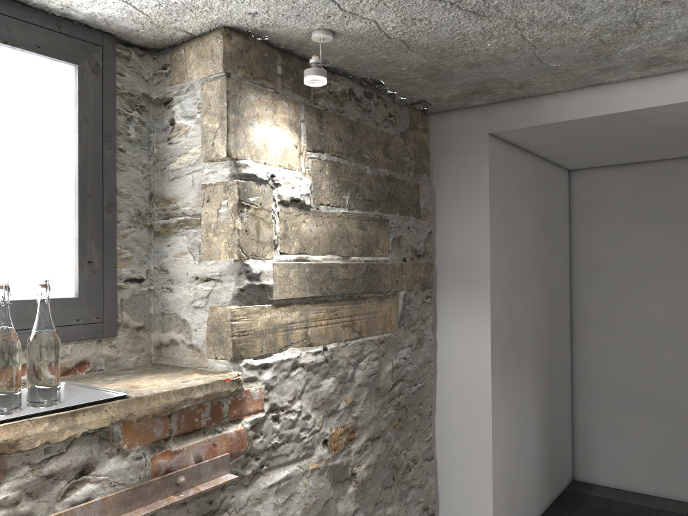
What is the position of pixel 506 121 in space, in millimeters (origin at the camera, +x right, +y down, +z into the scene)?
(743, -623, 2729)

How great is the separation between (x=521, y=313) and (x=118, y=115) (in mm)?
2160

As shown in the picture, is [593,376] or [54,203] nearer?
[54,203]

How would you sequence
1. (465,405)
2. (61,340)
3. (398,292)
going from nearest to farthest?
1. (61,340)
2. (398,292)
3. (465,405)

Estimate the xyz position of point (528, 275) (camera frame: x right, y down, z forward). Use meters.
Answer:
(0.99, 0.09, 3.21)

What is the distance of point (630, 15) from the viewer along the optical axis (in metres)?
1.81

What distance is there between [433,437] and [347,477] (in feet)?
2.52

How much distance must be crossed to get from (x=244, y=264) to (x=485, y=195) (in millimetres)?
1375

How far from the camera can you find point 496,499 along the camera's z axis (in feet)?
9.18

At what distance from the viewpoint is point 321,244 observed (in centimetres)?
219

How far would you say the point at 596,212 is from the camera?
3.79m

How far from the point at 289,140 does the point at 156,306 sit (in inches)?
28.6

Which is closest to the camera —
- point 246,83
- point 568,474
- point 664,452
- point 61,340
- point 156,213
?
point 61,340

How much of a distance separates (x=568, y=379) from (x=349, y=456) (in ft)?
6.80

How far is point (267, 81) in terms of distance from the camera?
6.48 feet

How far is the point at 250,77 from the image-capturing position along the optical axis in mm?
1915

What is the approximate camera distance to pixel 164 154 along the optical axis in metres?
2.01

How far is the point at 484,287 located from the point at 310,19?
150 cm

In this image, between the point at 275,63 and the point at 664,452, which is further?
the point at 664,452

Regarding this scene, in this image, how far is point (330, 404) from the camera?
7.26ft

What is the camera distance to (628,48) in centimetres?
207

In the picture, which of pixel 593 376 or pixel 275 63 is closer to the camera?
pixel 275 63

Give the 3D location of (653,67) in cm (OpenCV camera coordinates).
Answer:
(118, -73, 228)
